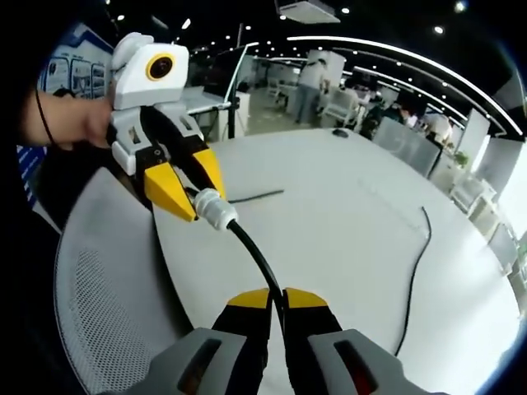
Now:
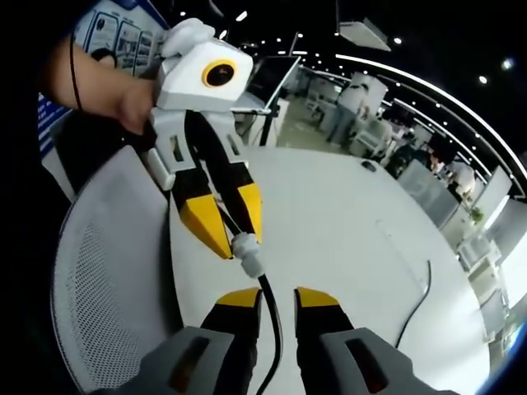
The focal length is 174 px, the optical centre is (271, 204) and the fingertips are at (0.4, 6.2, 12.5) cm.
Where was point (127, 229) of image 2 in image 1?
[117, 243]
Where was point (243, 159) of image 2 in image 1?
[197, 132]
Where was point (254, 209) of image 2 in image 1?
[211, 169]
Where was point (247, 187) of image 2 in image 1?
[202, 152]
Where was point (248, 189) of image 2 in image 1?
[203, 154]
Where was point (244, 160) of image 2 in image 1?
[198, 133]
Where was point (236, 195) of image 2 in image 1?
[192, 160]
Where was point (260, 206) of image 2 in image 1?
[219, 167]
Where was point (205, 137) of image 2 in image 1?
[159, 122]
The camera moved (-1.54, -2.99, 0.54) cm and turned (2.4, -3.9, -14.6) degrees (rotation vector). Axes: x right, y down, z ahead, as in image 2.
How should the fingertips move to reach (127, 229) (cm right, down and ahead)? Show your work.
Match in image 1: (117, 243)
Lens distortion: too large to triangulate
Depth: about 20.2 cm
Right of the camera: about -22.6 cm
Down from the camera: about 3.8 cm
Offset = (right, down, depth) - fingertips = (-22.6, 3.8, 20.2) - (0.4, 6.2, 12.5) = (-23.0, -2.4, 7.7) cm
Would closing now pinch that exact spot? no
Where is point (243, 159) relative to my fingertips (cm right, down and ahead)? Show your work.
Match in image 1: (197, 132)
Lens distortion: too large to triangulate
Depth: about 14.5 cm
Right of the camera: about -2.4 cm
Down from the camera: about -3.9 cm
Offset = (right, down, depth) - fingertips = (-2.4, -3.9, 14.5) - (0.4, 6.2, 12.5) = (-2.8, -10.1, 2.0) cm
Would closing now pinch that exact spot? no
